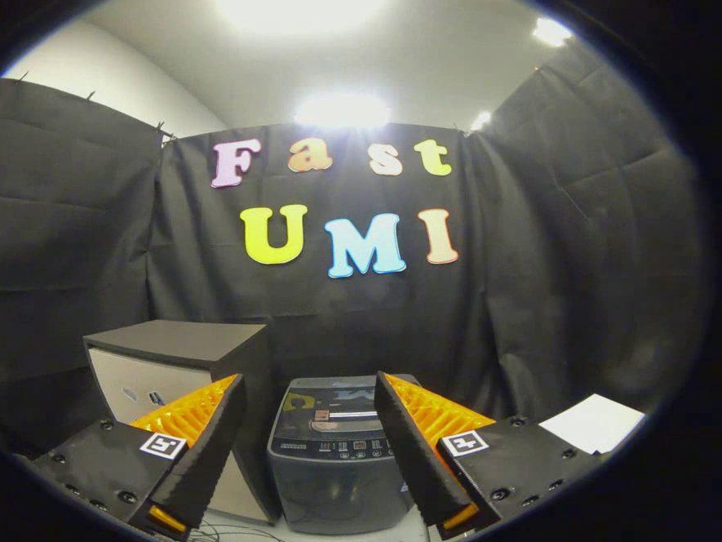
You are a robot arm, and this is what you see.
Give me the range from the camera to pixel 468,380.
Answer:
1.048 meters
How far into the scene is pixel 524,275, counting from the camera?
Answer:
0.918 meters
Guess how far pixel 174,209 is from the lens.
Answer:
0.882 meters
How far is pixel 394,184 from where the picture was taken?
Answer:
1.100 meters
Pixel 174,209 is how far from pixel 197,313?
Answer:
0.526 meters
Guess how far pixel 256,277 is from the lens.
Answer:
1.022 meters
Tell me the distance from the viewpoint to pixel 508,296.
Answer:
0.974 meters
